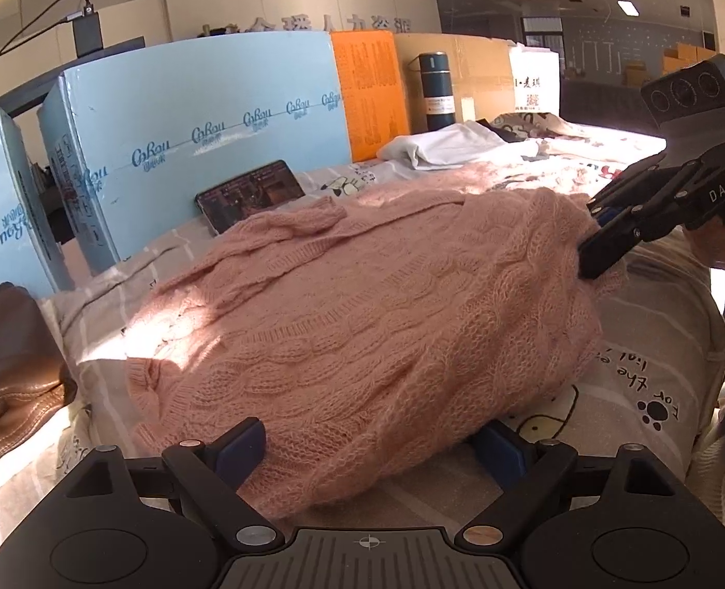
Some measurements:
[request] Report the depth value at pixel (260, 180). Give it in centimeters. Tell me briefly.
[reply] From the lens, pixel (260, 180) is about 52.5 cm away.
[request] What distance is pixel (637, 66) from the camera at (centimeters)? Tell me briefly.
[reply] Pixel (637, 66) is at a depth of 451.8 cm.
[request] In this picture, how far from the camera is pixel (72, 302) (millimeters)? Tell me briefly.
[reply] Pixel (72, 302) is at a depth of 311 mm.
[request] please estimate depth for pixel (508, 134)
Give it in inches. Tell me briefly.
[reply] Pixel (508, 134) appears at a camera distance of 27.0 in.
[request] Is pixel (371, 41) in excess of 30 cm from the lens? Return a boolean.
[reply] True
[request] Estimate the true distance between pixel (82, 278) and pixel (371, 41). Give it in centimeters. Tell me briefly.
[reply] distance from pixel (82, 278) to pixel (371, 41) is roughly 71.4 cm
